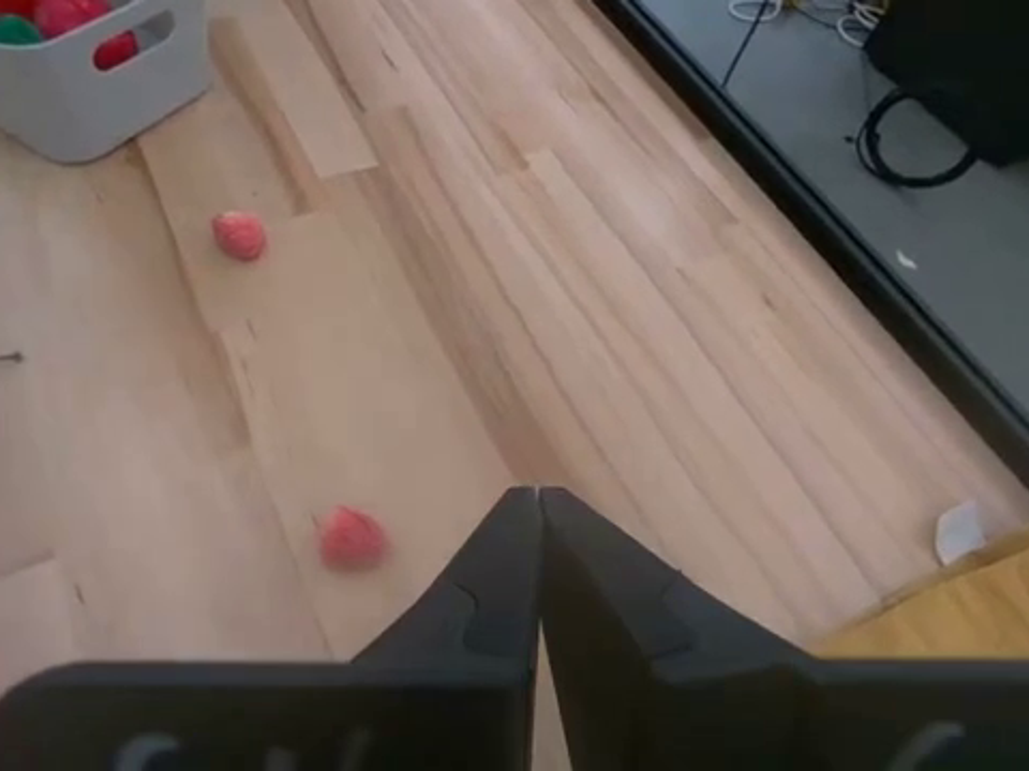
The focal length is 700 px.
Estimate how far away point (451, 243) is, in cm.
42.7
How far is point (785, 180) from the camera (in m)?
0.483
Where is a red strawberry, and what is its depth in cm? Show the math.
Location: (352, 534)
Edge pixels: (322, 531), (383, 552)
Span in pixels = sqrt((383 - 322)**2 + (552 - 531)**2) = 65 px
True span ~ 2.9 cm
Depth = focal length * true span / span in pixels = 700 * 2.9 / 65 = 31.2 cm
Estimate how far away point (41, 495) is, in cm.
31.0
